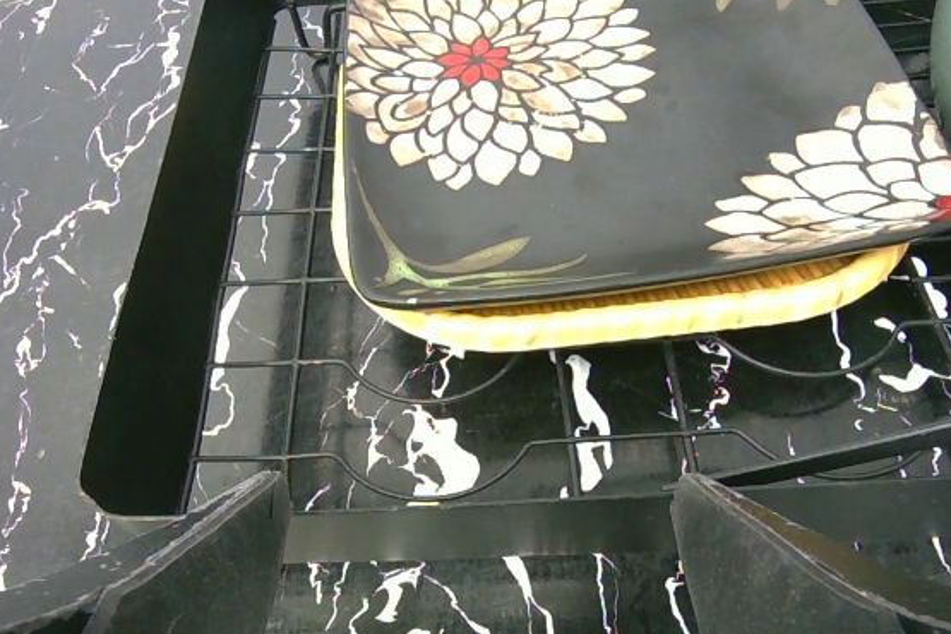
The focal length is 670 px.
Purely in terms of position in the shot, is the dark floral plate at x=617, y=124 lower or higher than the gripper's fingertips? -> Higher.
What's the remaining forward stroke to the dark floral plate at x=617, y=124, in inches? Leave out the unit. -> 6.2
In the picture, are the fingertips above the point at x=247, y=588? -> Yes.
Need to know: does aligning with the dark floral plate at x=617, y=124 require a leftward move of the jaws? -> No.
